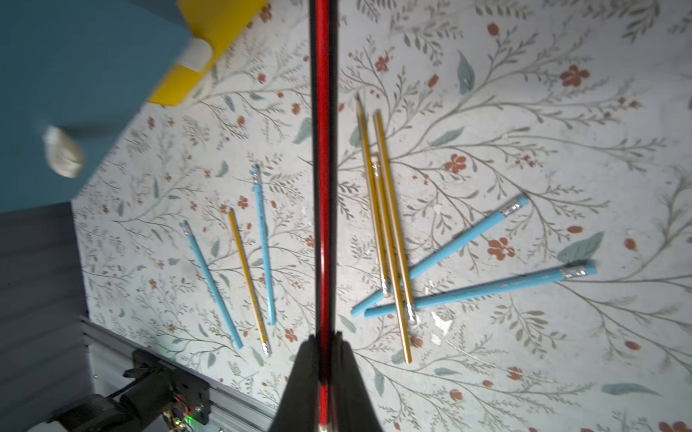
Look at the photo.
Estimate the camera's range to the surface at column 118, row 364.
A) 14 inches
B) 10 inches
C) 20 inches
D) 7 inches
C)
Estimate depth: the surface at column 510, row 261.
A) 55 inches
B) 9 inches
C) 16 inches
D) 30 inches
B)
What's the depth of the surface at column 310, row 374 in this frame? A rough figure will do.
3 inches
